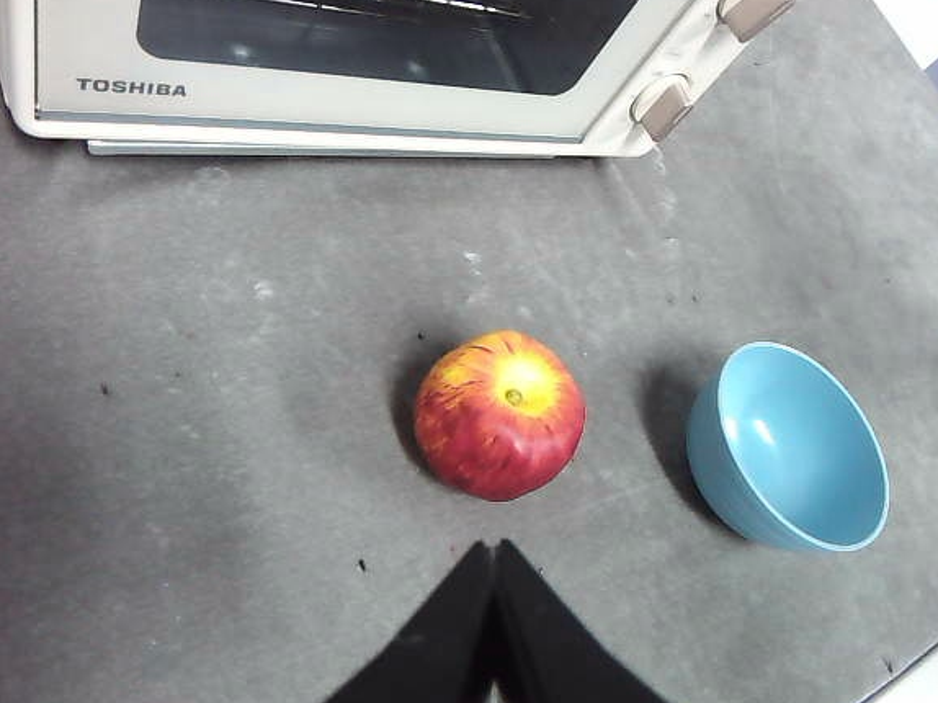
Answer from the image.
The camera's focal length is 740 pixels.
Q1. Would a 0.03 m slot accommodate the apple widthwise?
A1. No.

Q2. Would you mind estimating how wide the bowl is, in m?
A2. 0.118 m.

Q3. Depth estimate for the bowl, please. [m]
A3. 0.463 m.

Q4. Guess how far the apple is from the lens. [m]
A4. 0.308 m.

